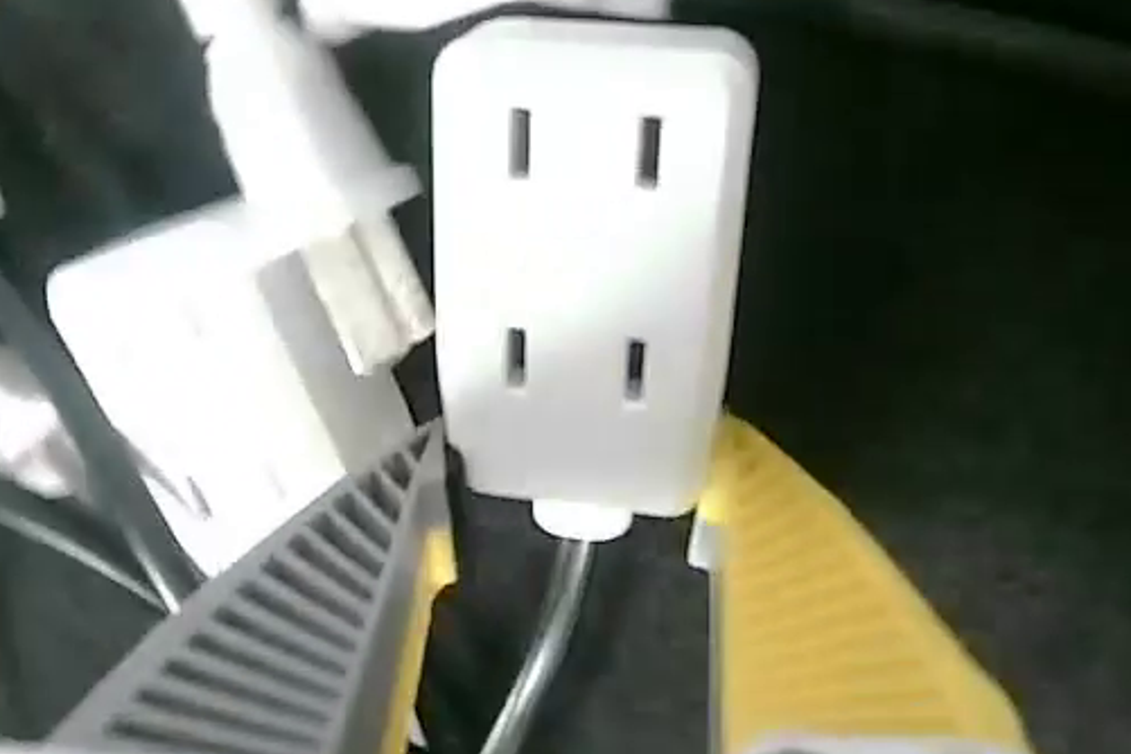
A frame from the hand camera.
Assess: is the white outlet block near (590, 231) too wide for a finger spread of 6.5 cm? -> Nope.
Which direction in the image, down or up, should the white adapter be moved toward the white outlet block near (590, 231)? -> up
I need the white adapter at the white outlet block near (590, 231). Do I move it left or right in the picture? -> right
